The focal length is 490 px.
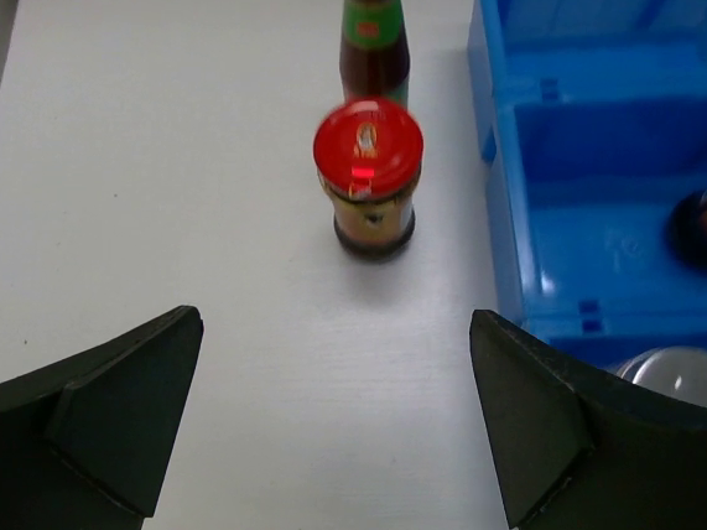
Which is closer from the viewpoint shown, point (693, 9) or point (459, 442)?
point (459, 442)

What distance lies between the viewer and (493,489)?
345mm

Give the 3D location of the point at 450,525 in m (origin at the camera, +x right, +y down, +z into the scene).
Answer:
(0.068, 0.183, 0.340)

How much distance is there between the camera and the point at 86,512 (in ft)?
0.287

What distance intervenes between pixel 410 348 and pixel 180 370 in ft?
0.871

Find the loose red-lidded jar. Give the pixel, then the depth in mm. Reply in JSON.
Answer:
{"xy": [368, 180], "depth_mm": 279}

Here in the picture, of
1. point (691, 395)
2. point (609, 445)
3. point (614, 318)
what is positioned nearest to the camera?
point (609, 445)

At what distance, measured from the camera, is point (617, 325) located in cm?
26.6

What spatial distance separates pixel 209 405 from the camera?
0.378 m

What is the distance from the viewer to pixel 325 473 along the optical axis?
1.169 feet

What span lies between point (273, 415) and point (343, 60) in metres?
0.268

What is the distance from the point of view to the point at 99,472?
9.2 centimetres

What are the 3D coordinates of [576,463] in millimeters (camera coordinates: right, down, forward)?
(37, 33, 80)

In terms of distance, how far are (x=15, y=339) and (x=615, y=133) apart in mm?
505

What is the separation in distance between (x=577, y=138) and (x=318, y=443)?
295 mm

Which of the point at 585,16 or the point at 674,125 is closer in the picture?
the point at 674,125

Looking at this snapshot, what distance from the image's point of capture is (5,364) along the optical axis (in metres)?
0.401

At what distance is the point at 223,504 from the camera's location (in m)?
0.354

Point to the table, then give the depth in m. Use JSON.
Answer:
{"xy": [149, 149], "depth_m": 0.456}
